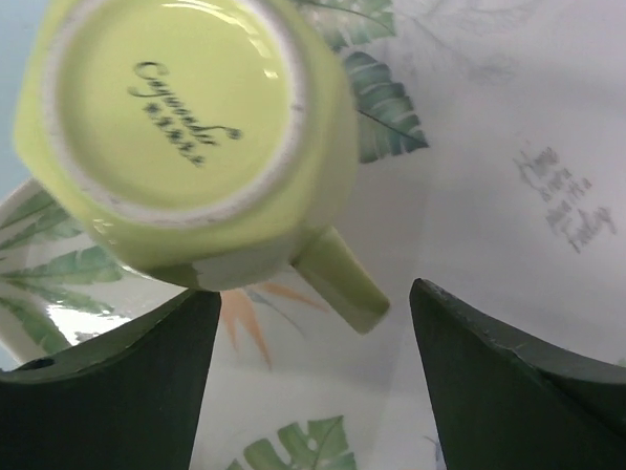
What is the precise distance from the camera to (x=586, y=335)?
20.4 cm

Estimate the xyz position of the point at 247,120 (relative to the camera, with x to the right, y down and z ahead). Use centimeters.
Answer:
(-1.2, -2.1, 7.7)

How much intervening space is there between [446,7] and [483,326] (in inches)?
6.45

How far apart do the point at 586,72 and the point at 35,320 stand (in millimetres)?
284

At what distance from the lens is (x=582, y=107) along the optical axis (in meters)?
0.202

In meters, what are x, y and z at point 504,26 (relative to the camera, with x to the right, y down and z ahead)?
(0.093, -0.101, 0.197)

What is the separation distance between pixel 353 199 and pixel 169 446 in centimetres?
12.6

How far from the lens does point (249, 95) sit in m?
0.076

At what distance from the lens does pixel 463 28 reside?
0.195 metres

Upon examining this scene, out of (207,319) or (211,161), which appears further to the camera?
(207,319)

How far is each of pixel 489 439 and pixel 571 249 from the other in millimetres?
155

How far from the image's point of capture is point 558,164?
0.201m

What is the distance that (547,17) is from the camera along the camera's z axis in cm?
20.0

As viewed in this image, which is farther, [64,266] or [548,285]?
[548,285]

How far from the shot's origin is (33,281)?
179 millimetres

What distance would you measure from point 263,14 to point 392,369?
0.545 ft

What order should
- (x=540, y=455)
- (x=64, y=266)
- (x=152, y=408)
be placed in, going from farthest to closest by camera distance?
(x=64, y=266) → (x=152, y=408) → (x=540, y=455)

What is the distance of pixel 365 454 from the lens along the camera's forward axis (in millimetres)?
194

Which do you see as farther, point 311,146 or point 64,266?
point 64,266

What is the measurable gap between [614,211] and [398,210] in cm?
11.4

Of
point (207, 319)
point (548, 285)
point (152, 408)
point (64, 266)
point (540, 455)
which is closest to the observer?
point (540, 455)

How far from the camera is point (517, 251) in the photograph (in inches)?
7.85

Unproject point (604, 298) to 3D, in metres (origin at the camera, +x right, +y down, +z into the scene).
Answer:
(0.149, 0.032, 0.205)
